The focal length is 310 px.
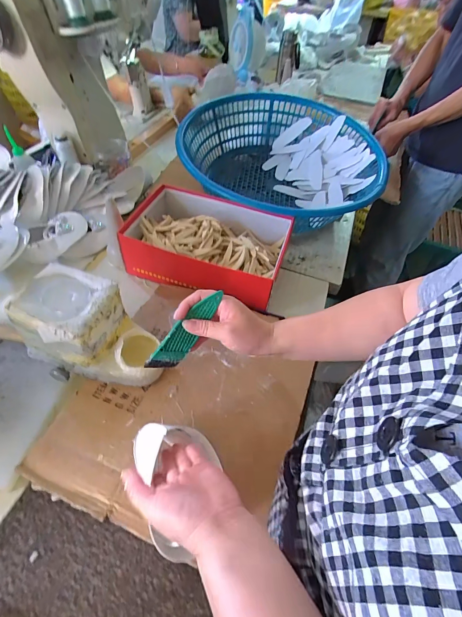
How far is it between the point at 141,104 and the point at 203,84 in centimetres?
27.0

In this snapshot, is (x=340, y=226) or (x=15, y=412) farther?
(x=340, y=226)

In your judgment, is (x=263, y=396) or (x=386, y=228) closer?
(x=263, y=396)

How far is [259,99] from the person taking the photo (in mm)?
956

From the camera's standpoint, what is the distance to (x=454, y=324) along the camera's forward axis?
0.223 metres

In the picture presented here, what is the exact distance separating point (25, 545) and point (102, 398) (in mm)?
189

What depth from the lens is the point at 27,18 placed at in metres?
0.719

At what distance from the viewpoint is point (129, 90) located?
1.189 m

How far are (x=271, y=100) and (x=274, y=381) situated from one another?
892 mm

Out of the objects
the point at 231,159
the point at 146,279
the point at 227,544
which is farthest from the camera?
the point at 231,159

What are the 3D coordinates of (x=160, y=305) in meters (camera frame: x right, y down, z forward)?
(-0.139, -0.006, 0.610)

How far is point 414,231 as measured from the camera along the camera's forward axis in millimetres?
1170

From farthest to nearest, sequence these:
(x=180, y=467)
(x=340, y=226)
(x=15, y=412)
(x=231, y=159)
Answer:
(x=231, y=159) > (x=340, y=226) > (x=15, y=412) > (x=180, y=467)

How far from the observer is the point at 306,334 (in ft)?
1.311

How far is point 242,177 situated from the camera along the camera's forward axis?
917mm

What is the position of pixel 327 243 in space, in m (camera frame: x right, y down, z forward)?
(0.257, -0.175, 0.830)

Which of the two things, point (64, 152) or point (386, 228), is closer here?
point (64, 152)

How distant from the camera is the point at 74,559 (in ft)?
1.230

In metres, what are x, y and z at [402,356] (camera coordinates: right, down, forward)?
(0.134, 0.037, 0.242)

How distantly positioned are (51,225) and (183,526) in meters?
0.667

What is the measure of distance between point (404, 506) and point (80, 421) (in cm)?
43.1

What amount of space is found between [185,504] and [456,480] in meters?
0.215

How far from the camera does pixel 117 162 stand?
94.4 centimetres
